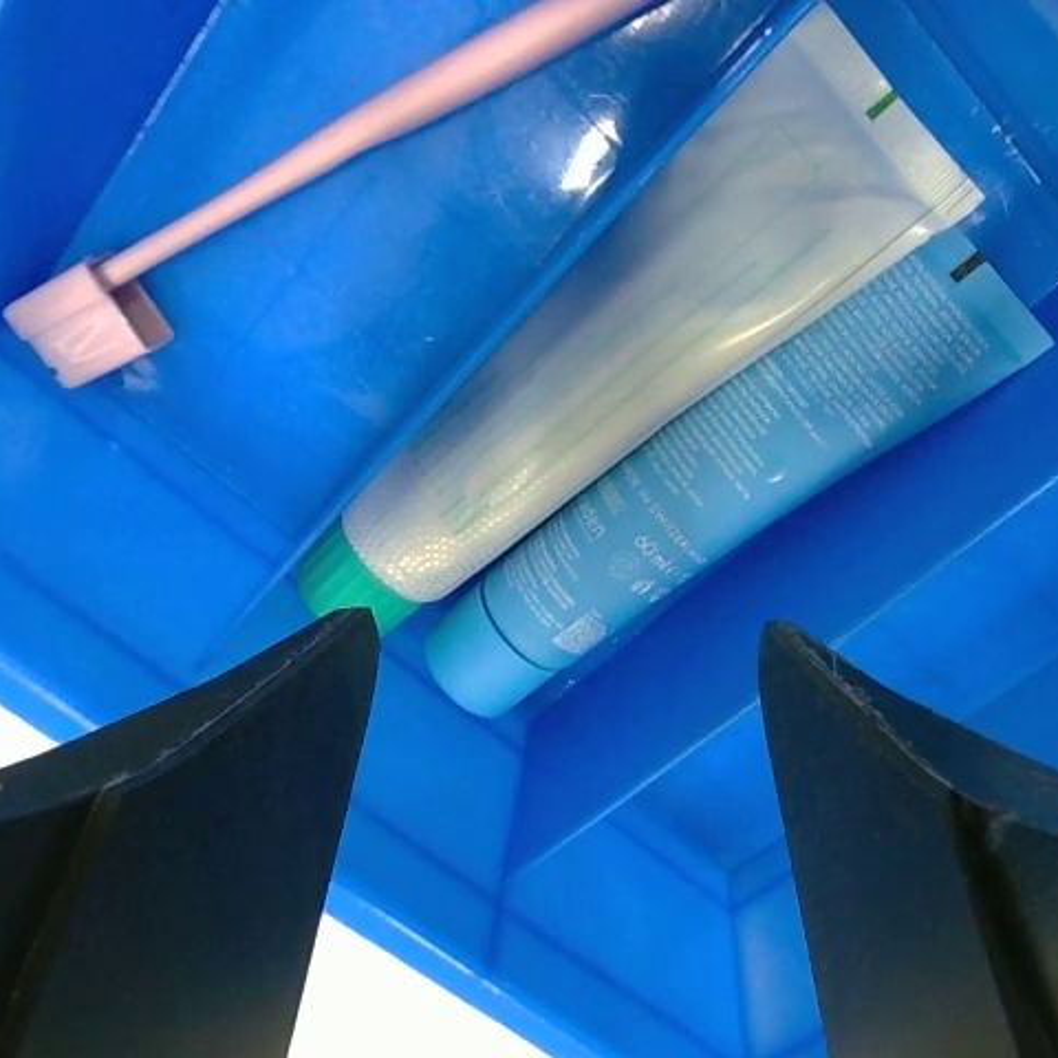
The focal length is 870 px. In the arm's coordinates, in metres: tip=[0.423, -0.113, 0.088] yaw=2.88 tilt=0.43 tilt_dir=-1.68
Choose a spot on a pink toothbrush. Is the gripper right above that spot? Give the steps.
Pink toothbrush: pixel (311, 166)
Where the gripper would land: (586, 530)
Error right in the image ≈ -0.056 m
Error up in the image ≈ 0.072 m
Image right, in the arm's axes = (cos(yaw), sin(yaw)) = (cos(2.88), sin(2.88)) = (-0.966, 0.259)
Image up, in the arm's axes = (-sin(yaw), cos(yaw)) = (-0.259, -0.966)
Move = error right · image right + error up · image up = -0.056 · (-0.966, 0.259) + 0.072 · (-0.259, -0.966) = (0.035, -0.084) m
Goal = tip + move = (0.423, -0.113) + (0.035, -0.084) = (0.458, -0.197) m
Length of the move = √(0.035² + (-0.084)²) = 0.091 m
Lined up (within 0.02 m)? 0.091 ≥ 0.02, so no
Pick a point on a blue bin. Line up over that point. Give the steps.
Blue bin: pixel (91, 574)
Where the gripper would land: (586, 530)
Error right in the image ≈ -0.094 m
Error up in the image ≈ 0.001 m
Image right, in the arm's axes = (cos(yaw), sin(yaw)) = (cos(2.88), sin(2.88)) = (-0.966, 0.259)
Image up, in the arm's axes = (-sin(yaw), cos(yaw)) = (-0.259, -0.966)
Move = error right · image right + error up · image up = -0.094 · (-0.966, 0.259) + 0.001 · (-0.259, -0.966) = (0.091, -0.025) m
Goal = tip + move = (0.423, -0.113) + (0.091, -0.025) = (0.514, -0.138) m
Length of the move = √(0.091² + (-0.025)²) = 0.094 m
Lined up before the move (within 0.02 m)? 0.094 ≥ 0.02, so no
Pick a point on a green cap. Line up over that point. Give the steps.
Green cap: pixel (349, 580)
Where the gripper would land: (586, 530)
Error right in the image ≈ -0.052 m
Error up in the image ≈ -0.011 m
Image right, in the arm's axes = (cos(yaw), sin(yaw)) = (cos(2.88), sin(2.88)) = (-0.966, 0.259)
Image up, in the arm's axes = (-sin(yaw), cos(yaw)) = (-0.259, -0.966)
Move = error right · image right + error up · image up = -0.052 · (-0.966, 0.259) + (-0.011) · (-0.259, -0.966) = (0.053, -0.003) m
Goal = tip + move = (0.423, -0.113) + (0.053, -0.003) = (0.476, -0.116) m
Length of the move = √(0.053² + (-0.003)²) = 0.053 m
Lined up before the move (within 0.02 m)? 0.053 ≥ 0.02, so no
